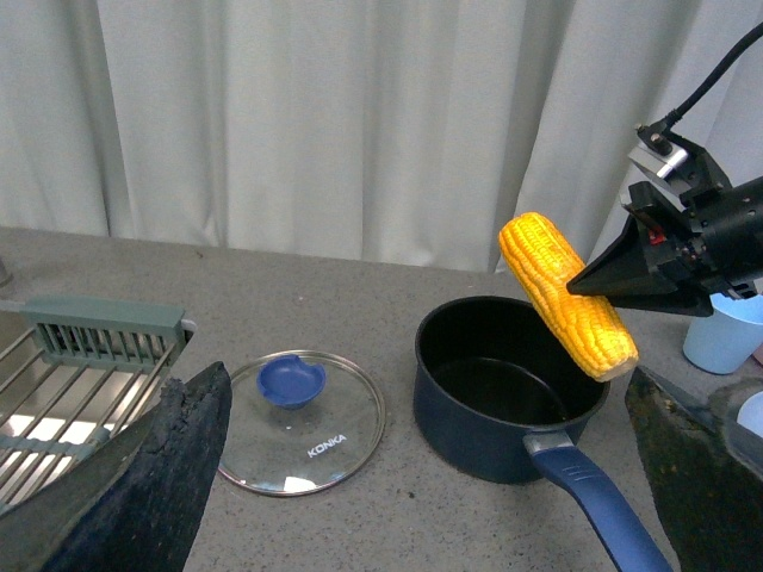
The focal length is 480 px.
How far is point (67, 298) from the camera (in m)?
0.597
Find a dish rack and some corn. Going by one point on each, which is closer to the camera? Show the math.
Dish rack: pixel (86, 368), depth ~ 59.7 cm
Corn: pixel (541, 259), depth ~ 34.9 cm
Depths: 34.9 < 59.7
Answer: corn
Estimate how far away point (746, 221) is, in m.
0.250
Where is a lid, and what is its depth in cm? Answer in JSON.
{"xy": [305, 426], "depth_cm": 45.1}
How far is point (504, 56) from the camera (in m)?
0.537
